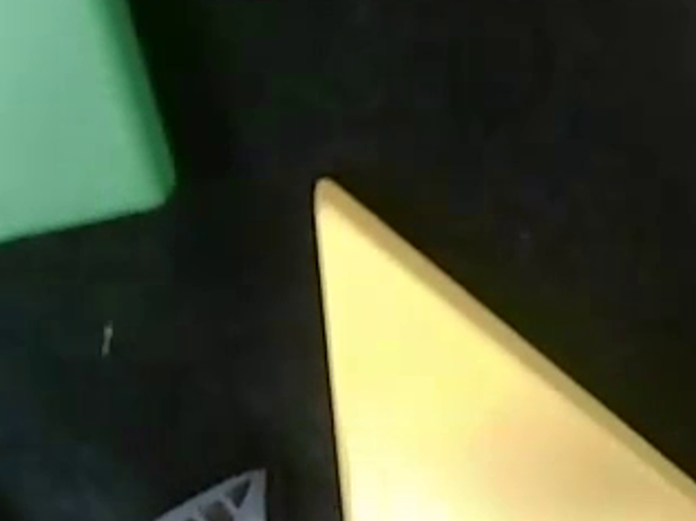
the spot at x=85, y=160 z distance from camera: 9 cm
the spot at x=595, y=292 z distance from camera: 10 cm
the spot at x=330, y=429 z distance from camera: 11 cm
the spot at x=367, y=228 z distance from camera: 10 cm
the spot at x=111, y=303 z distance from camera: 10 cm
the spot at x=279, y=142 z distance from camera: 9 cm
